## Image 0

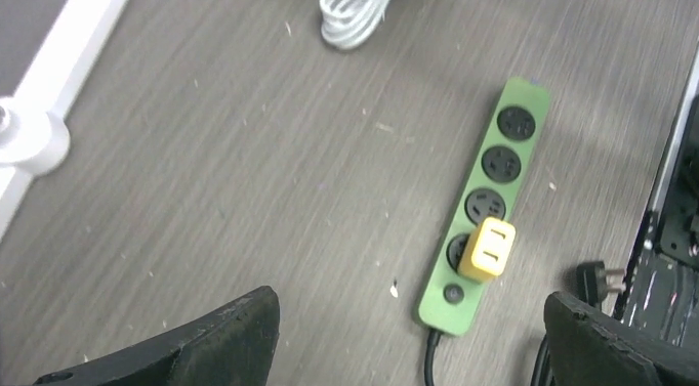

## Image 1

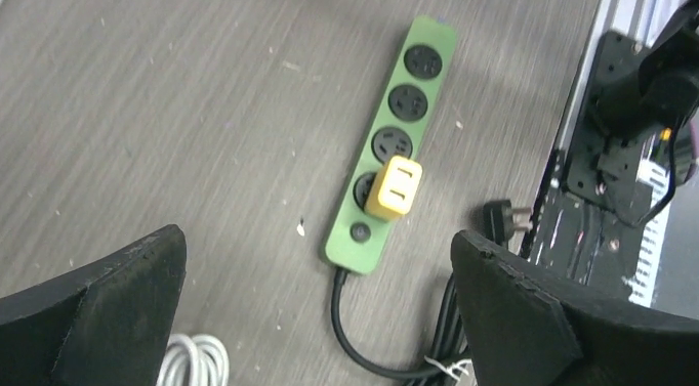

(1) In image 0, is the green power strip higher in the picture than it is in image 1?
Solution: No
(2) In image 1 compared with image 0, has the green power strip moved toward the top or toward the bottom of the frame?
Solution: Toward the top
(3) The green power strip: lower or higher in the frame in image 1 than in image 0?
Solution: Higher
